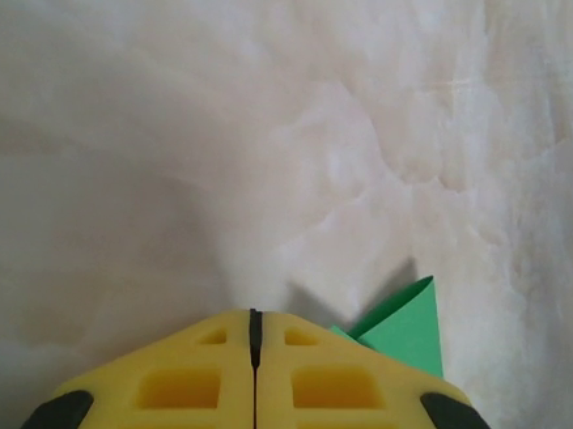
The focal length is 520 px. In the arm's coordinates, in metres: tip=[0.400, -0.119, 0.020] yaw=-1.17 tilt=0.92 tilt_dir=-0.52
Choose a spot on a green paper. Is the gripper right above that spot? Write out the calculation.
Green paper: pixel (400, 328)
Where the gripper would land: (228, 330)
Offset right in the image: about 0.057 m
Offset up in the image: about -0.011 m
Image right, in the arm's axes = (cos(yaw), sin(yaw)) = (cos(-1.17), sin(-1.17)) = (0.390, -0.921)
Image up, in the arm's axes = (-sin(yaw), cos(yaw)) = (0.921, 0.390)
Move = offset right * image right + offset up * image up = 0.057 * (0.390, -0.921) + (-0.011) * (0.921, 0.390) = (0.012, -0.057) m
New position = tip + move = (0.400, -0.119) + (0.012, -0.057) = (0.412, -0.176) m
Length of the move = sqrt(0.012^2 + (-0.057)^2) = 0.058 m
Lined up (within 0.02 m)? 0.058 >= 0.02, so no
